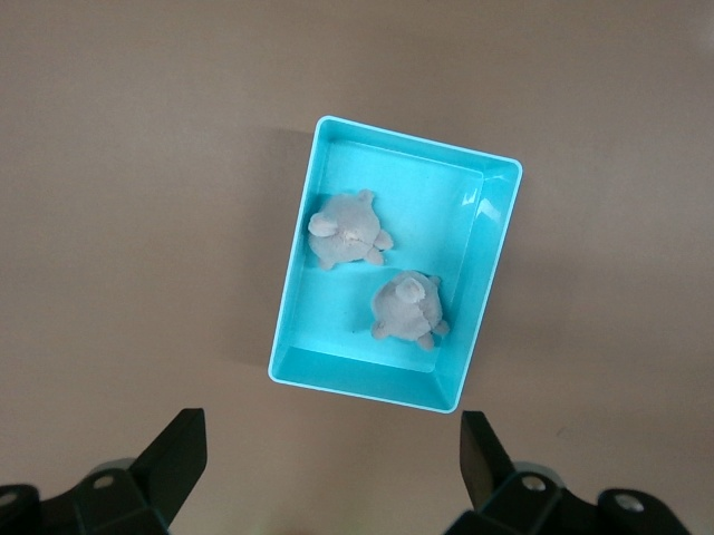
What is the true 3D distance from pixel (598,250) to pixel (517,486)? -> Approx. 61.0 centimeters.
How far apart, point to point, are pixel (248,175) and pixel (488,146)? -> Approx. 33.0 centimeters.
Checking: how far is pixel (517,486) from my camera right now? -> Approx. 10.7 centimeters.
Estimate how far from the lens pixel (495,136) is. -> Approx. 59.1 centimeters.
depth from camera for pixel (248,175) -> Approx. 58.5 centimeters.
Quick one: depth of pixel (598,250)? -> Approx. 62.6 centimeters.
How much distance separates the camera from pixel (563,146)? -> Approx. 59.8 centimeters.
